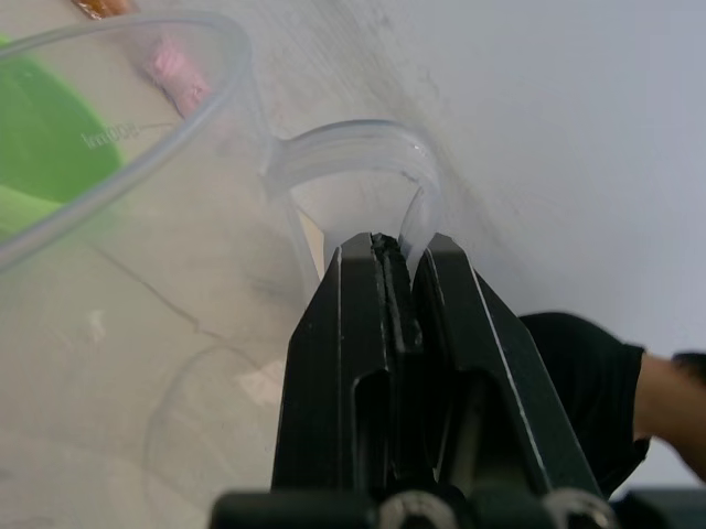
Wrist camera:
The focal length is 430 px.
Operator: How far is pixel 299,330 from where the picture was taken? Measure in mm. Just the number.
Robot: 69
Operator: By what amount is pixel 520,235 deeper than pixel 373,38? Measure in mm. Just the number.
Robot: 210
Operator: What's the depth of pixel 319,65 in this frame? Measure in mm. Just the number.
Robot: 615
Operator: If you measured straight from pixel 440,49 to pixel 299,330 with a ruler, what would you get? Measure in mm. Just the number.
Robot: 627
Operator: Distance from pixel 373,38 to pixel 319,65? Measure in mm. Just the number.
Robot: 84
